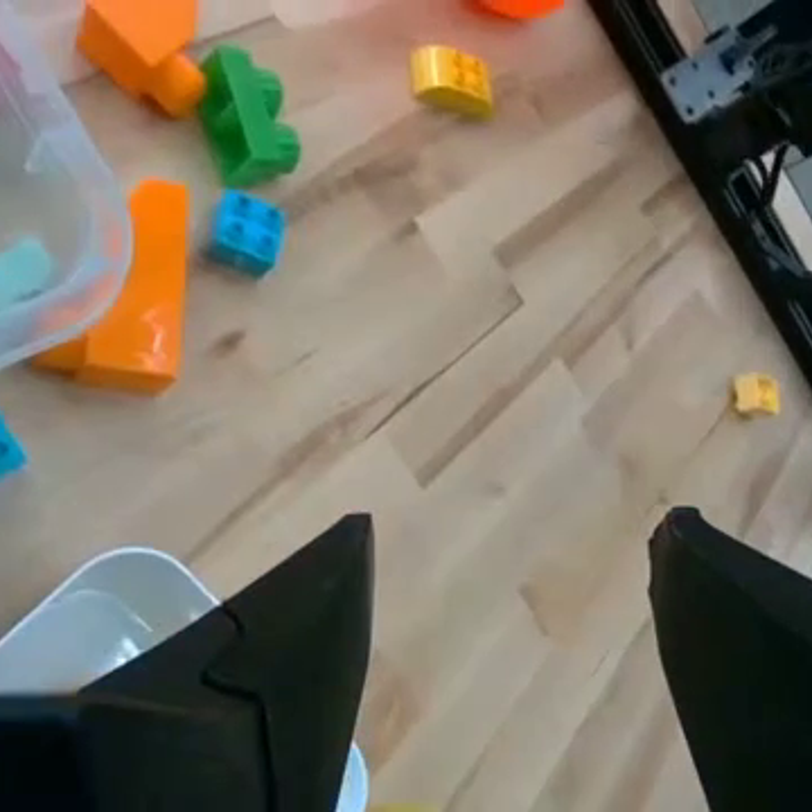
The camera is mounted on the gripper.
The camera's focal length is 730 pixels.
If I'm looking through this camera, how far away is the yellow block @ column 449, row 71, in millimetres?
about 485 mm
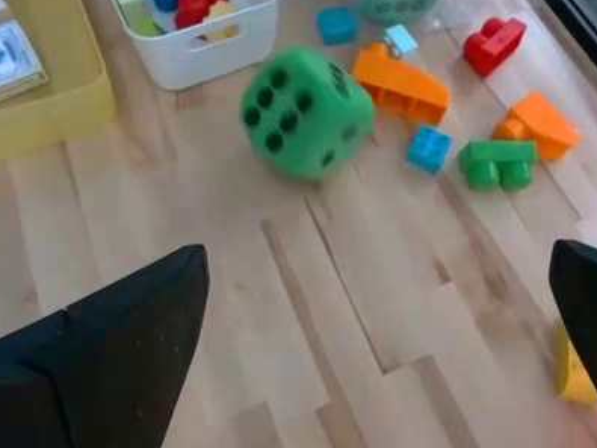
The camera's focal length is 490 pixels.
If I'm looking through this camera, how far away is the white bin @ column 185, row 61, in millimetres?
about 433 mm
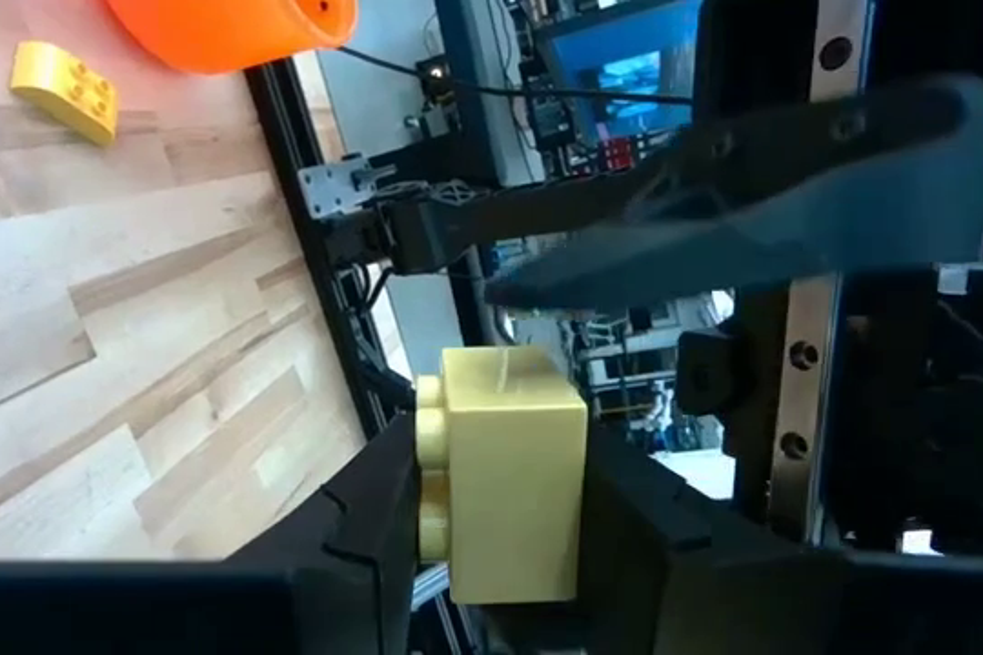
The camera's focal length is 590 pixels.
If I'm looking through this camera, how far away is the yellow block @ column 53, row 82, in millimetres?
about 332 mm
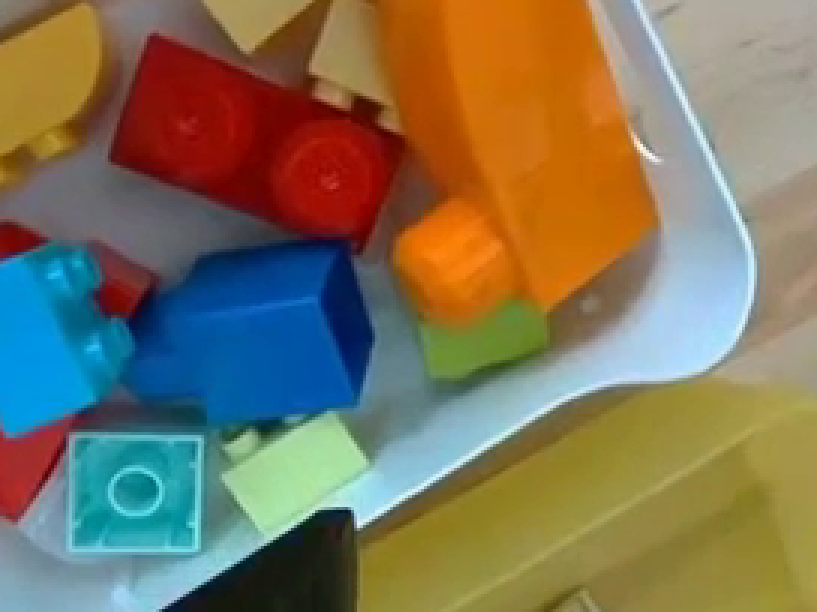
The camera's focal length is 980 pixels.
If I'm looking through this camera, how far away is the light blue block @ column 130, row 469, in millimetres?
about 237 mm
